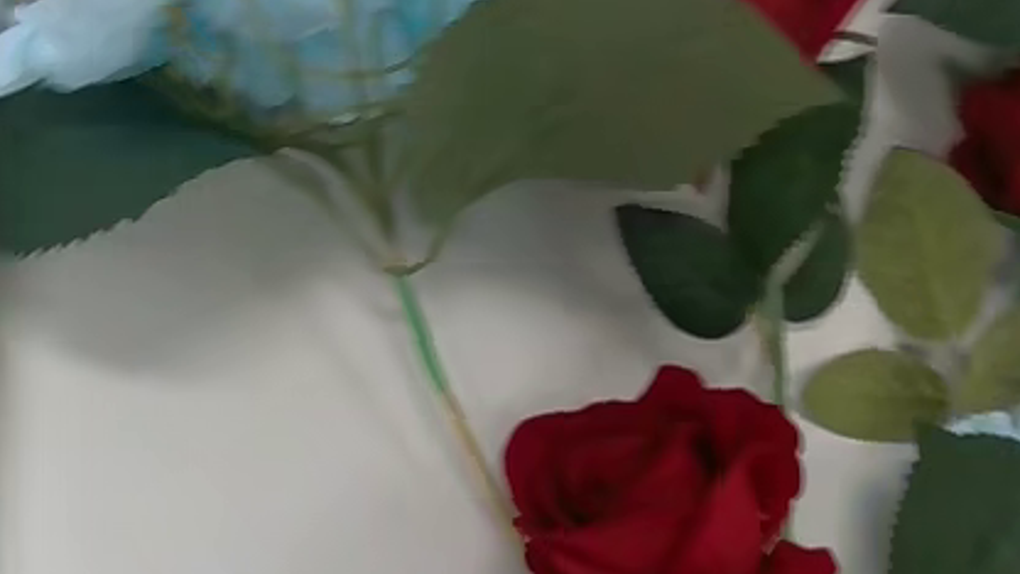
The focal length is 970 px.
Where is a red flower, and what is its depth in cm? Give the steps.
Location: (673, 521)
Edges: (528, 562), (799, 485)
Size in the image = sqrt((799 - 528)^2 + (562 - 485)^2) = 282 px
Physical size ≈ 7.9 cm
Distance from the camera = focal length * physical size / size in the image = 970 * 7.9 / 282 = 27.2 cm
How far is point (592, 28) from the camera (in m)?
0.205
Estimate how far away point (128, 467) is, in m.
0.264
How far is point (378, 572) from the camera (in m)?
0.287
